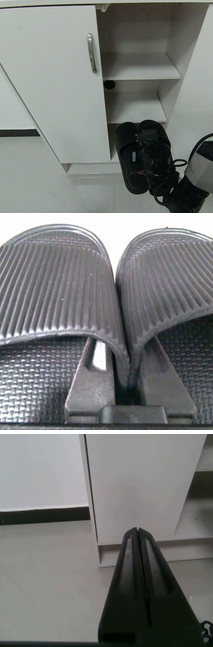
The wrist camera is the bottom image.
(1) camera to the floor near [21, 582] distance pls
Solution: 0.565 m
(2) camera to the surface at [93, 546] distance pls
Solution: 0.628 m
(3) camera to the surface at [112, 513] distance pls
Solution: 0.418 m
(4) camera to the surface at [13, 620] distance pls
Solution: 0.502 m
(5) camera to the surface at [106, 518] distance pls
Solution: 0.428 m
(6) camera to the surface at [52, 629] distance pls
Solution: 0.482 m
